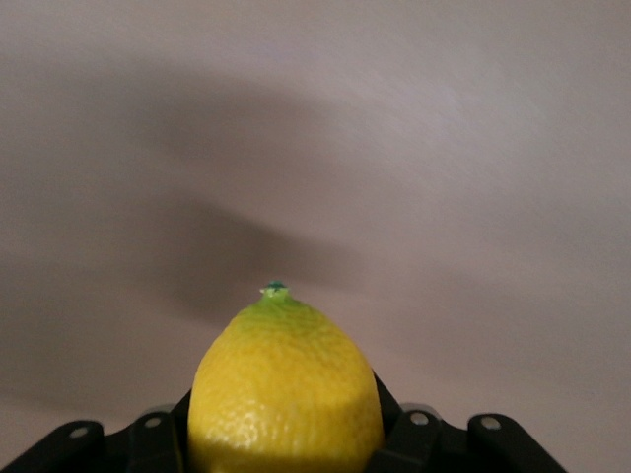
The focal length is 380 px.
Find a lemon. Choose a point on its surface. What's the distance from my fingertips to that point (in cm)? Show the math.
Where the fingertips would meet: pixel (292, 376), depth ≈ 16.4 cm
Lemon: pixel (286, 398), depth ≈ 9.4 cm
Ahead = object depth - fingertip depth = 9.4 - 16.4 = -7.0 cm
Right of the fingertips ≈ 0.3 cm
Down from the fingertips ≈ -2.0 cm
Total distance = √(ahead² + right² + down²) = √((-7.0)² + 0.3² + (-2.0)²) = 7.3 cm
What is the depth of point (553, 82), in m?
0.212
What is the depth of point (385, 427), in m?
0.122
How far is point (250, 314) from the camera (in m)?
0.117
